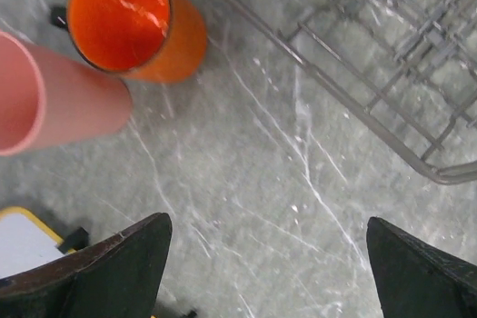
(1) From the pink tumbler, is the gripper toward the left or right edge of the image?
Solution: right
(2) is the claw on the right of the orange mug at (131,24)? True or false?
Solution: true
(3) Image question: is the pink tumbler up or down from the orange mug?
Solution: down
